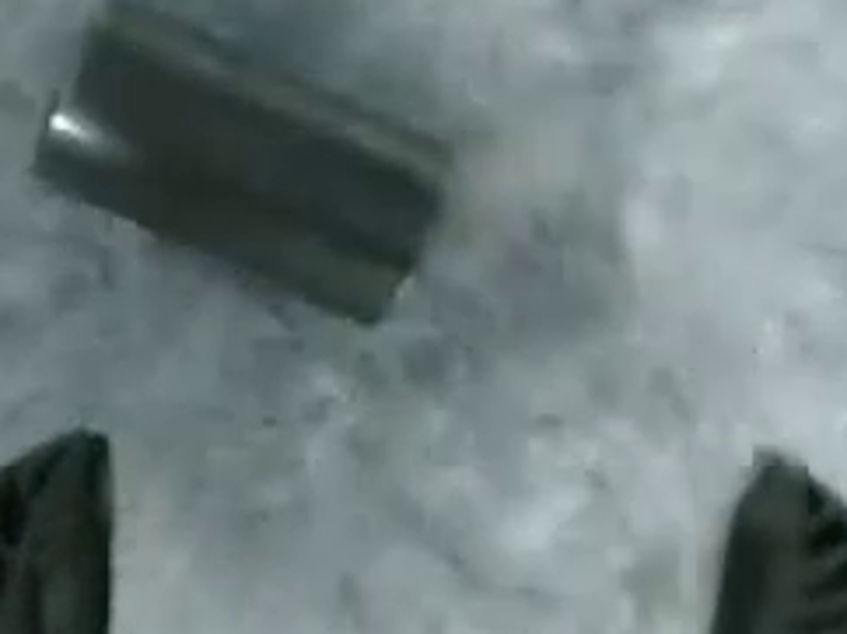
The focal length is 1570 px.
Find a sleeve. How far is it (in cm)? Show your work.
Pixel: (236, 162)
Opposite edges: (68, 80), (424, 244)
Span in the image = √((424 − 68)² + (244 − 80)²) = 392 px
Physical span ≈ 3.5 cm
Depth = focal length × physical span / span in the image = 1570 × 3.5 / 392 = 14.0 cm
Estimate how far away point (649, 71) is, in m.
0.160
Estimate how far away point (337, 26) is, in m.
0.157
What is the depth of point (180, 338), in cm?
14.9
